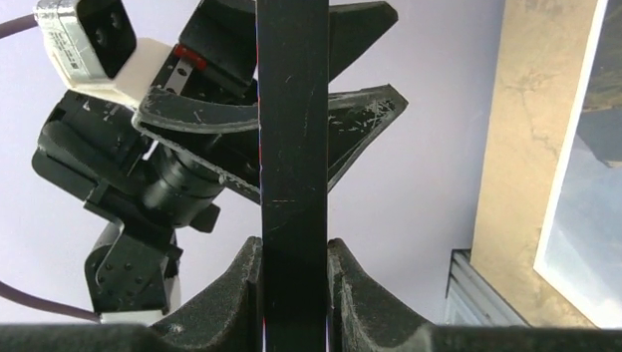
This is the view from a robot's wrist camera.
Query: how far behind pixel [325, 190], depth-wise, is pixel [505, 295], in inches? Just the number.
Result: 18.7
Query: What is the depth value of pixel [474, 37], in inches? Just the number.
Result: 25.5
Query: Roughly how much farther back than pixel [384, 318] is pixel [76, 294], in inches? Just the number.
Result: 23.8
